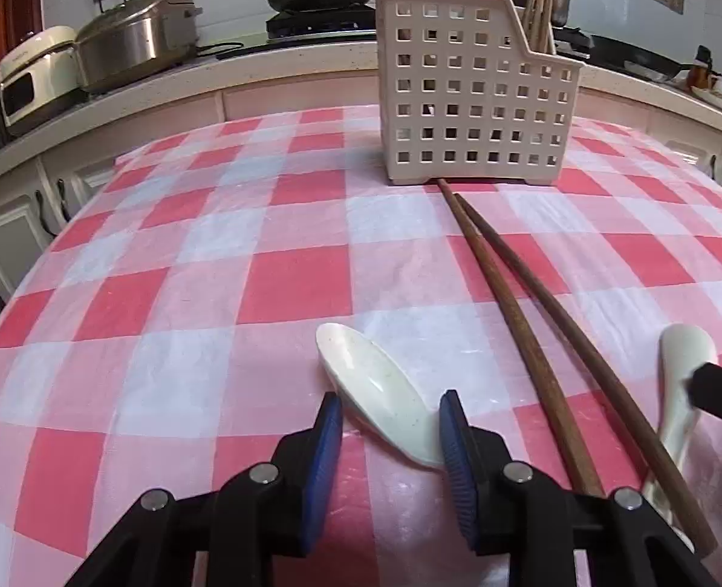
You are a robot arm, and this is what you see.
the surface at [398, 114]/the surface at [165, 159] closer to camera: The surface at [398, 114].
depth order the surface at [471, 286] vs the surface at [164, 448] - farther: The surface at [471, 286].
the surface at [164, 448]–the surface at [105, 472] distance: 3.2 cm.
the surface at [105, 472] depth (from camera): 11.2 cm.
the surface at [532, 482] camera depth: 6.6 cm.
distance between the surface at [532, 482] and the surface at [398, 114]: 23.1 cm.
